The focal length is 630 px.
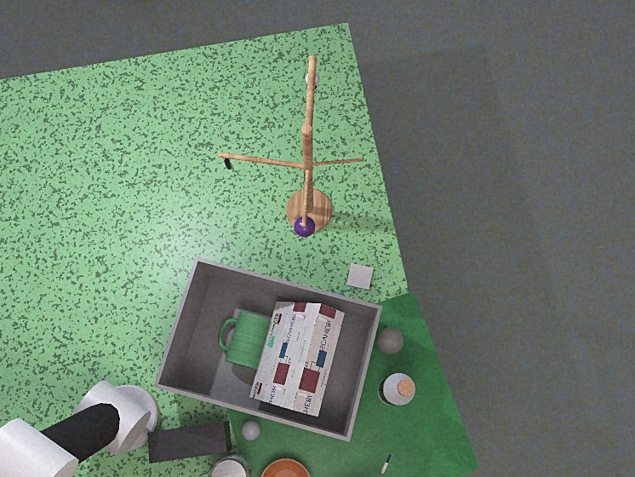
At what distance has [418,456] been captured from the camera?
4.295 ft

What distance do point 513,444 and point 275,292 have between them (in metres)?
1.249

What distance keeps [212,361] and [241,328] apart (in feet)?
0.373

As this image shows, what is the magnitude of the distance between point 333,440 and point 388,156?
135.8 centimetres

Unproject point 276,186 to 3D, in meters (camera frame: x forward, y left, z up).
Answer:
(1.464, 0.096, 0.120)

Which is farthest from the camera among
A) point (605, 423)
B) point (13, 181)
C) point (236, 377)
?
point (605, 423)

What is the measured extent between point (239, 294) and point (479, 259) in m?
1.211

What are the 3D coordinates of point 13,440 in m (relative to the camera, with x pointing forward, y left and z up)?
(0.914, 0.445, -0.295)

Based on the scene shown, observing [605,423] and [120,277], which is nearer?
[120,277]

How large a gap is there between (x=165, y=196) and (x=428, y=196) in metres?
1.212

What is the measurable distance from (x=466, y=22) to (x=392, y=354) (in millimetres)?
1723

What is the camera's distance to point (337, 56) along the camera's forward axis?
1553 mm

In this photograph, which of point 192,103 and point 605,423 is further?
point 605,423

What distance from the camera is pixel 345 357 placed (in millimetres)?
1358

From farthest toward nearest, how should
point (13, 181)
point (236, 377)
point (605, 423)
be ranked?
point (605, 423) > point (13, 181) > point (236, 377)

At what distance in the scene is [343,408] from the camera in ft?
4.365

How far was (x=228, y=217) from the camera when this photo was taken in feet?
4.739

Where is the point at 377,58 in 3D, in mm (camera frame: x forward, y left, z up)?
(2540, -241, 723)

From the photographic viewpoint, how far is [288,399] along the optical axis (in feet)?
3.914

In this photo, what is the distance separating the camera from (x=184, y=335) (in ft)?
4.220

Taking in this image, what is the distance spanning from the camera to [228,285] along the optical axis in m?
1.397

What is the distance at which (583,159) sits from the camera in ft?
7.974
